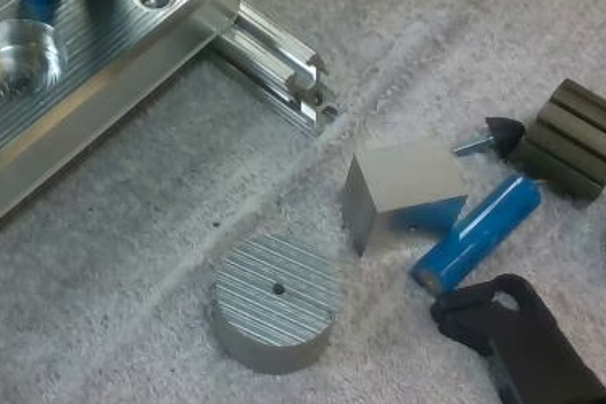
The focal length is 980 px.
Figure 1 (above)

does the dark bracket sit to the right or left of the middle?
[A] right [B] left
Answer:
A
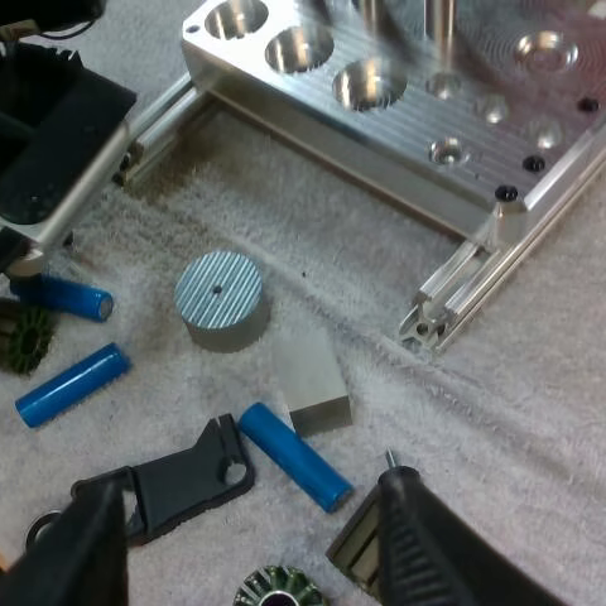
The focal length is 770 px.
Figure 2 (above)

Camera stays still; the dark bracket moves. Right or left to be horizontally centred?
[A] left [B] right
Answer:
B
